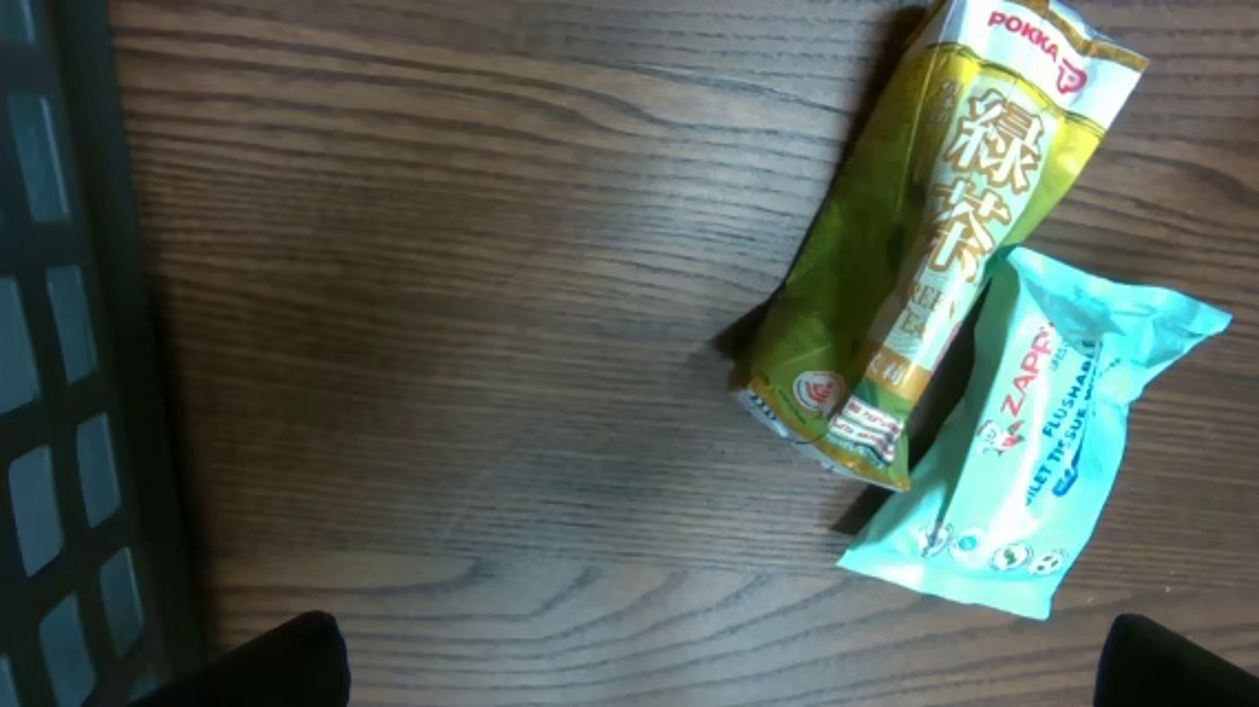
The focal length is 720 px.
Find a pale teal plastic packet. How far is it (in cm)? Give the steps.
Location: (975, 540)
Opposite edges: (952, 600), (1116, 284)
Span in pixels = √((1116 - 952)² + (600 - 284)²) = 356 px
Real span ≈ 11.6 cm
Distance = focal length · real span / span in pixels = 720 · 11.6 / 356 = 23.5 cm
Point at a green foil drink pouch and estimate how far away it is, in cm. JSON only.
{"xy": [1008, 89], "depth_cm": 17.2}
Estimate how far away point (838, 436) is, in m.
0.182
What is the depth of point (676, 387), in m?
0.238
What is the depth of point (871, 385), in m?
0.177
